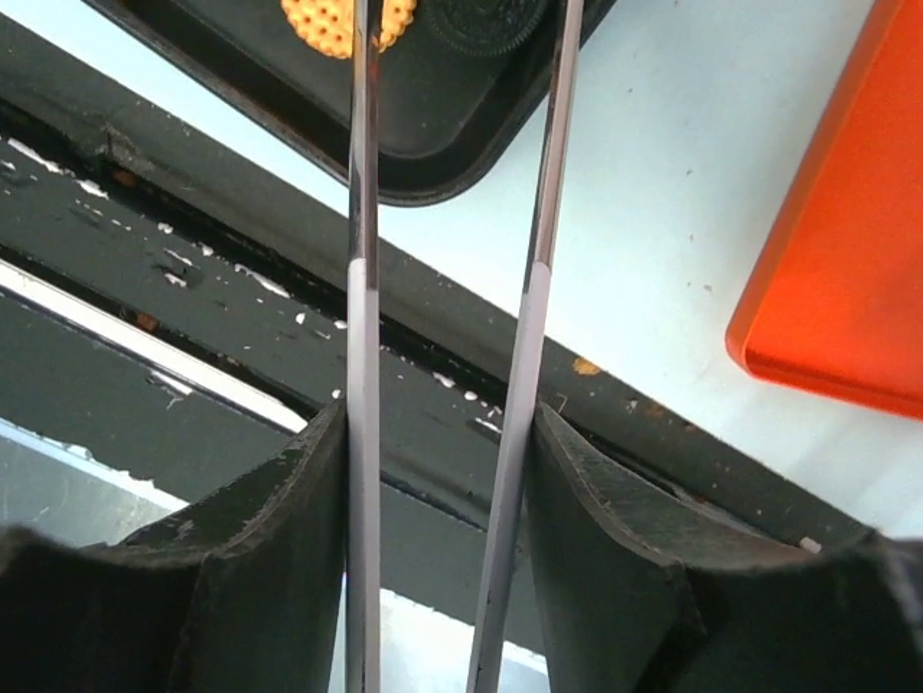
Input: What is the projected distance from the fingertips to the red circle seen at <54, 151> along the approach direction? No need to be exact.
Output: I'd need a view that shows the red circle, and this one doesn't.
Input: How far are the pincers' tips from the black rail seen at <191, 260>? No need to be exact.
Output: around 16 cm
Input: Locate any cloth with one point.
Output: I'd need a view that shows the cloth, and this one doesn't.
